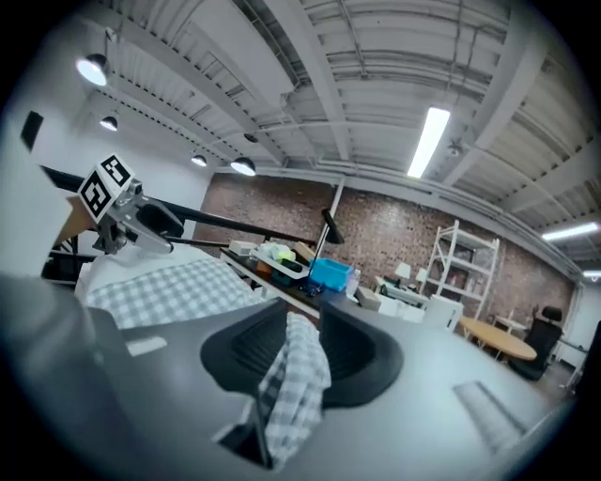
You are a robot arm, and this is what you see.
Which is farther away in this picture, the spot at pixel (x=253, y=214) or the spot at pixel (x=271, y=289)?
spot at pixel (x=253, y=214)
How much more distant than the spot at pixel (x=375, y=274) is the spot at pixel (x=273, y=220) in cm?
120
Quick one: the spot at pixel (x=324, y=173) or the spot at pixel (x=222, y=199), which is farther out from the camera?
spot at pixel (x=222, y=199)
